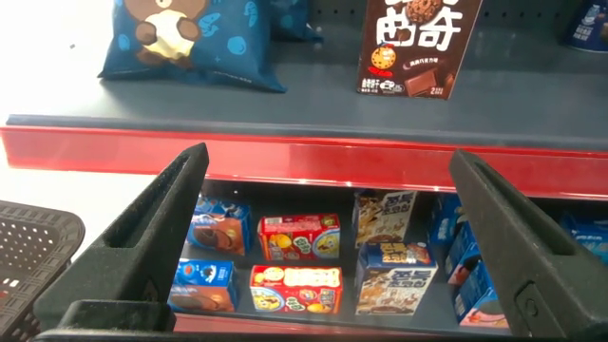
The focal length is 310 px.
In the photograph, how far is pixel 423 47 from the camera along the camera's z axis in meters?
0.269

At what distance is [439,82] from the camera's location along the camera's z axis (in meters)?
0.289

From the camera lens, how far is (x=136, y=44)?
0.919 feet

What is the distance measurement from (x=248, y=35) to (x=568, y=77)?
13.76 inches

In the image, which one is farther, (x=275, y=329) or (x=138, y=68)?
(x=275, y=329)

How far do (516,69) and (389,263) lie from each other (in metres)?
0.288

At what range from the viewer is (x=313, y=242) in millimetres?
580

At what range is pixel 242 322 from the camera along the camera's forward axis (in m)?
0.508

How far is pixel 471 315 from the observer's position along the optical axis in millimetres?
505

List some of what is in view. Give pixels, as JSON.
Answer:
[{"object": "black mesh basket", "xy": [34, 237]}]

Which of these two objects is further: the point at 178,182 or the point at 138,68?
the point at 138,68

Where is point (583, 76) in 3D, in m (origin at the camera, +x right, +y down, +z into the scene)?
(0.313, -0.112, 0.346)

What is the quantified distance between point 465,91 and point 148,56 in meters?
0.308

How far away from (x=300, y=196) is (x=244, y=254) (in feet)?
0.525

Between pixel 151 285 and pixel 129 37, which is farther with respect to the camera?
pixel 129 37

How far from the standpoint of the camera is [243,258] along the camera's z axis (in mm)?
606

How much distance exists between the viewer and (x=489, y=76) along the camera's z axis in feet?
1.121

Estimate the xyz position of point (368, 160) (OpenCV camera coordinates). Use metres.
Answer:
(0.054, -0.013, 0.258)
